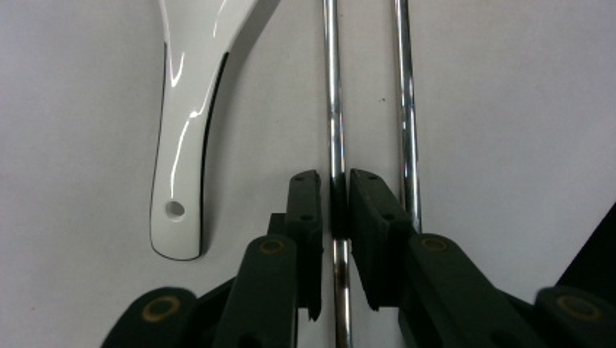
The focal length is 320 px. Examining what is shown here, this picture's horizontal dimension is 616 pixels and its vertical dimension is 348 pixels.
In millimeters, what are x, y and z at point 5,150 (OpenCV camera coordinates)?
(-103, -8, 107)

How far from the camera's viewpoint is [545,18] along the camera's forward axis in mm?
107

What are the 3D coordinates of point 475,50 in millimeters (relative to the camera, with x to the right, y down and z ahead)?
(57, -43, 107)

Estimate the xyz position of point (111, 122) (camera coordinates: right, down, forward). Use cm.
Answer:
(-6.7, -1.8, 10.7)

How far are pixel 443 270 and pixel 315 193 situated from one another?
1.42 inches

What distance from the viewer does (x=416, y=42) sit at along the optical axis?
0.107 m

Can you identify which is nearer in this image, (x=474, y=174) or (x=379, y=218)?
(x=379, y=218)

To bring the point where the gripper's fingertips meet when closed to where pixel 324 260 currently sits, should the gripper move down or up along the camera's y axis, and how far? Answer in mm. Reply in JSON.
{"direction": "down", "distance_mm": 19}

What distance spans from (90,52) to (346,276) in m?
0.112

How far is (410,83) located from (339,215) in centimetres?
5.2

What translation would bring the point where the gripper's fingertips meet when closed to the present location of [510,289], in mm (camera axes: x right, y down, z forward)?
(65, 35, 1)

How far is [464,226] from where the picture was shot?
0.369 ft

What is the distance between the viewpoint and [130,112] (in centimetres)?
10.7

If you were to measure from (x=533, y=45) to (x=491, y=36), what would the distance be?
15 millimetres

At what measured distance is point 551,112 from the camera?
0.109 m

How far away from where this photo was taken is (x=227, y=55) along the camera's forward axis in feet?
0.317

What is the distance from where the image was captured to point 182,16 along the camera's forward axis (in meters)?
0.096

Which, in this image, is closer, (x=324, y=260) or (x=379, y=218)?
(x=379, y=218)

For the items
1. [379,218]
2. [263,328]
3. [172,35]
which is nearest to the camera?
[263,328]

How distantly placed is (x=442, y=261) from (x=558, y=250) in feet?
0.270

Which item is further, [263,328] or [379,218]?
[379,218]

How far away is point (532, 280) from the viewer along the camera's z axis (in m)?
0.114

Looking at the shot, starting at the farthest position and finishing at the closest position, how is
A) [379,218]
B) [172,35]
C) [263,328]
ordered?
[172,35]
[379,218]
[263,328]

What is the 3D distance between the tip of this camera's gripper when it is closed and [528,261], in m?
0.075

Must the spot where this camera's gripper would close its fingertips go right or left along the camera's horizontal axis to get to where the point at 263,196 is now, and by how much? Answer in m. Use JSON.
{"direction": "left", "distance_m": 0.025}

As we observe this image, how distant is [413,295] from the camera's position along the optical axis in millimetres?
64

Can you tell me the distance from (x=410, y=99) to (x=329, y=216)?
1.94 inches
